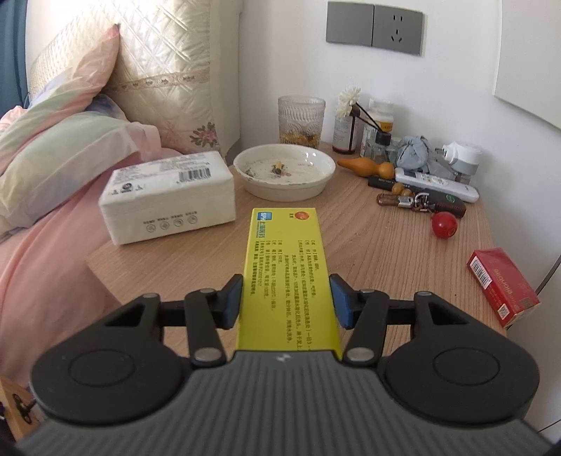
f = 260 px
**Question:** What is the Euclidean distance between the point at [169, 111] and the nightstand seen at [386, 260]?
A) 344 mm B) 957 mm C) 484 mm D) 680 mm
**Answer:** C)

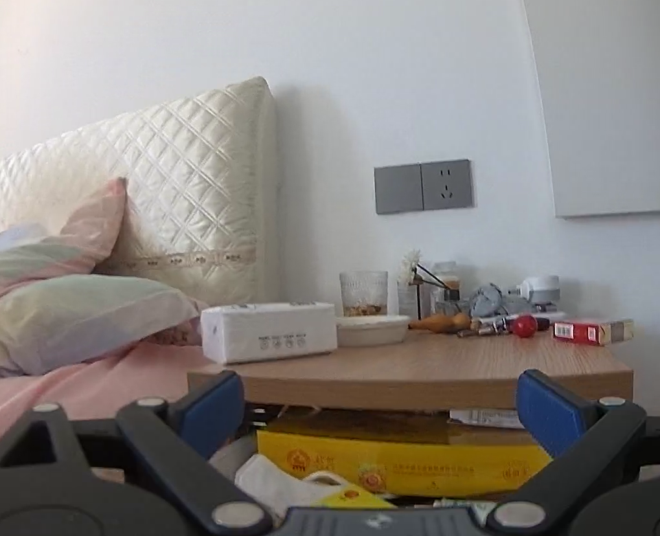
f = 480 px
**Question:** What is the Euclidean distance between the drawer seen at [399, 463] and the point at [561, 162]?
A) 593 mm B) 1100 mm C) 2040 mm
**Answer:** A)

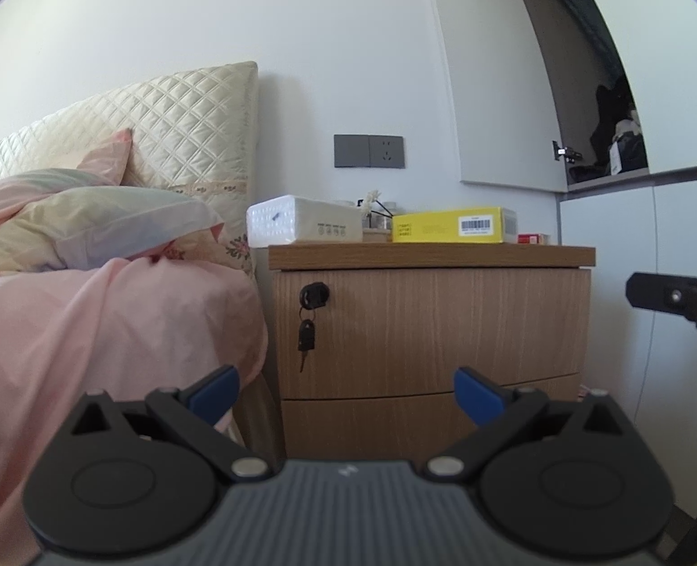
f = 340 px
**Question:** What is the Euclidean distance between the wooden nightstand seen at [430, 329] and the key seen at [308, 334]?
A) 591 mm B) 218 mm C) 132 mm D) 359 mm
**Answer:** C)

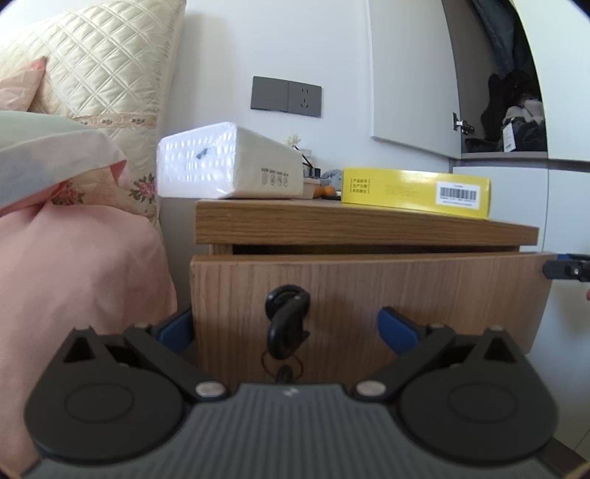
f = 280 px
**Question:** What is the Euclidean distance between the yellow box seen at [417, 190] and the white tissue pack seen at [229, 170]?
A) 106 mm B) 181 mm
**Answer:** B)

